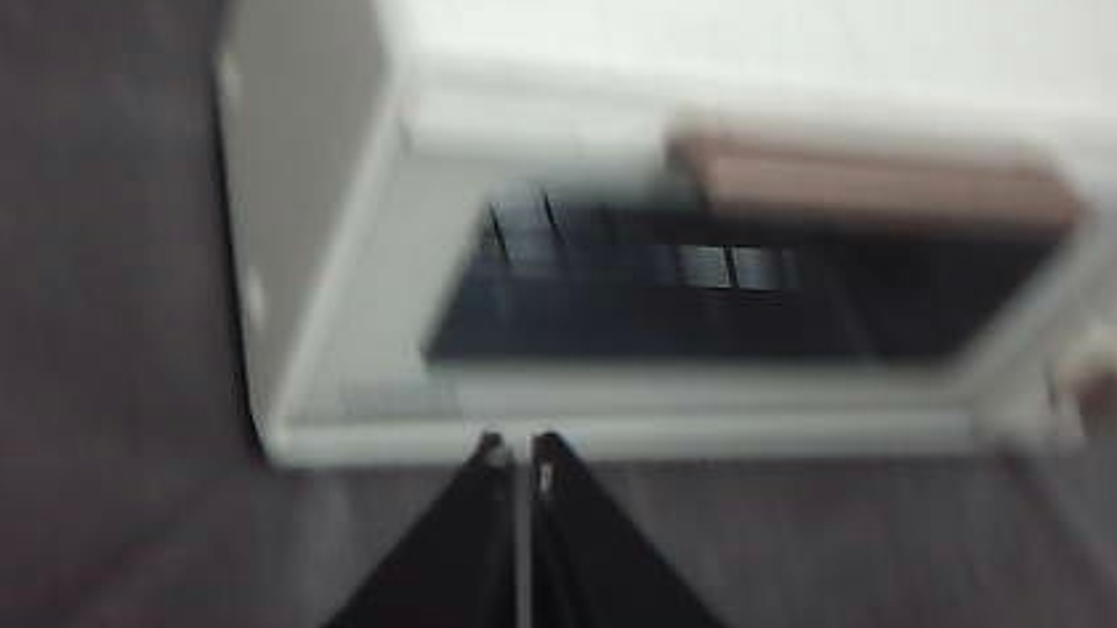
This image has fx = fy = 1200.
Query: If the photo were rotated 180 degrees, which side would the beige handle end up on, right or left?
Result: left
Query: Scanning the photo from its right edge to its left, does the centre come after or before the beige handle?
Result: after
